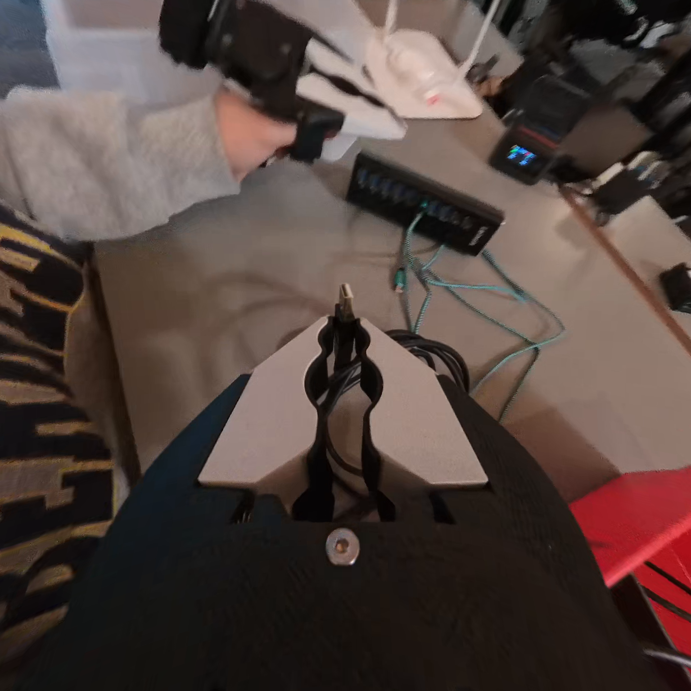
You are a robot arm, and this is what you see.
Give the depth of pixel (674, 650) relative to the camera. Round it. 15 cm.
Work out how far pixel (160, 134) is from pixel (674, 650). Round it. ~47 cm
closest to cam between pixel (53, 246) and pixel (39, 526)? The nearer one is pixel (39, 526).
